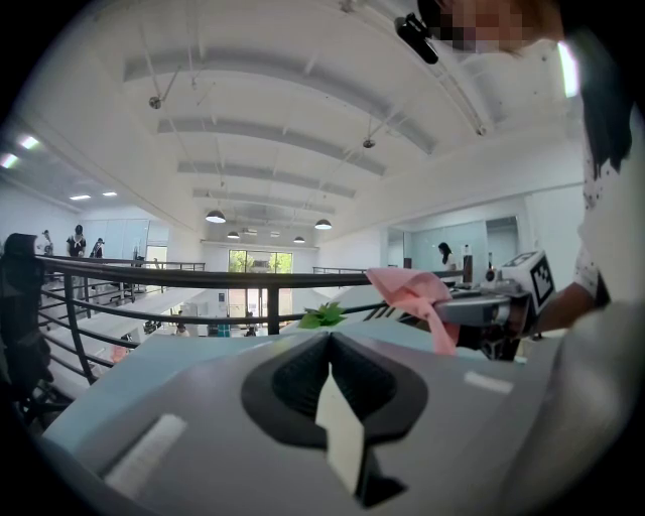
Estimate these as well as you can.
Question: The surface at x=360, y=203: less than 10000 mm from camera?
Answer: Yes

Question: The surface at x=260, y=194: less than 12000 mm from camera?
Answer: Yes

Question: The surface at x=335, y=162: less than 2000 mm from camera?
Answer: No

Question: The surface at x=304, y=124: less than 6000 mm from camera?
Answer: Yes

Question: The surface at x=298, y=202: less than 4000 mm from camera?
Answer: No

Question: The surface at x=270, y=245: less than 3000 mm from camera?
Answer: No

